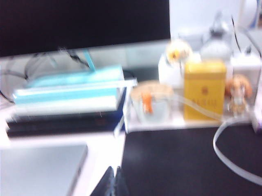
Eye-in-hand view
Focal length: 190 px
### With respect to the gripper, is the yellow tin @ (204,94) located on the left or on the right?
Right.

### What lateral offset separates the cup @ (151,104) from the gripper's fingertips, in mm?
Right by 43 mm.

